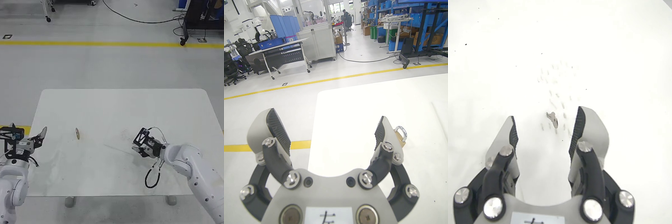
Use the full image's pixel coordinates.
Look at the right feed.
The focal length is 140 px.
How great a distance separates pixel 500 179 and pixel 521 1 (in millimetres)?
266

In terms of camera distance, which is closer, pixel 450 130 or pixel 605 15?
pixel 450 130

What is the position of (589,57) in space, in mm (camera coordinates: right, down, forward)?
(45, -80, 208)

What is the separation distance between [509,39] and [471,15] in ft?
0.250

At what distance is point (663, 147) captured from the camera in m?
0.198

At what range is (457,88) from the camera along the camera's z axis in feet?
0.515

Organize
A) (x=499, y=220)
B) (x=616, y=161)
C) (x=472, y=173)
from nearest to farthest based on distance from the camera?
(x=499, y=220)
(x=472, y=173)
(x=616, y=161)

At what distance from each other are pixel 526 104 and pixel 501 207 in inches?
5.15

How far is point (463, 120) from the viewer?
0.490 ft

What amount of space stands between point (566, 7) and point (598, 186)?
0.869 feet

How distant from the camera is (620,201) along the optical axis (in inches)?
2.63

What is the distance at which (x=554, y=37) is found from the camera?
0.674 feet

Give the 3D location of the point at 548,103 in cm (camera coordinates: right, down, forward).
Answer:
(-1.3, -1.3, 17.7)

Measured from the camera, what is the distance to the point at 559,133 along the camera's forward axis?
17.0 centimetres

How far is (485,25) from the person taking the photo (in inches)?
7.41

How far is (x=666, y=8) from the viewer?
283 mm

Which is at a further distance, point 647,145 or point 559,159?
point 647,145

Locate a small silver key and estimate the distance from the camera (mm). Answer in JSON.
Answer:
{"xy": [554, 120], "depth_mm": 172}
